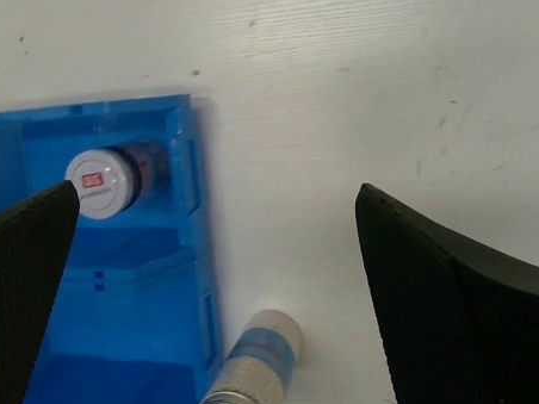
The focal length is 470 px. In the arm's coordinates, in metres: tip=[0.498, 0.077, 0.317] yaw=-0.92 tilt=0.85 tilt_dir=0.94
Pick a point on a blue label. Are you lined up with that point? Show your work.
Blue label: pixel (262, 343)
Where the gripper would land, going straight down: (329, 132)
Gap right in the picture ≈ -0.046 m
Gap up in the picture ≈ -0.186 m
Picture right, in the arm's axes = (cos(yaw), sin(yaw)) = (cos(-0.92), sin(-0.92)) = (0.606, -0.796)
Picture up, in the arm's axes = (-sin(yaw), cos(yaw)) = (0.796, 0.606)
Move = gap right × picture right + gap up × picture up = -0.046 × (0.606, -0.796) + (-0.186) × (0.796, 0.606) = (-0.176, -0.076) m
Target = tip + move = (0.498, 0.077) + (-0.176, -0.076) = (0.322, 0.001) m
Distance to move = √((-0.176)² + (-0.076)²) = 0.192 m
Lined up (within 0.02 m)? 0.192 ≥ 0.02, so no
